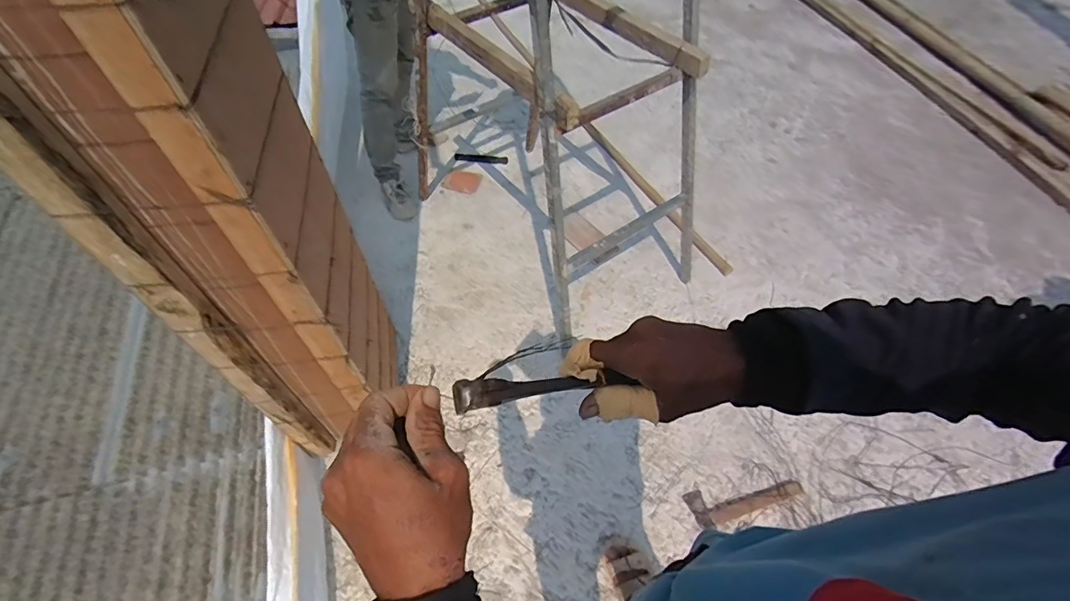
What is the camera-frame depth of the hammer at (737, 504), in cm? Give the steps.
Opposite edges: (686, 503), (803, 491)
Actual size parallel to the image plane ≈ 32.5 cm
Size in pixels = √((803 - 686)² + (503 - 491)²) = 118 px
Focal length ≈ 490 px
Depth = focal length · actual size / size in pixels = 490 · 32.5 / 118 = 135.0 cm
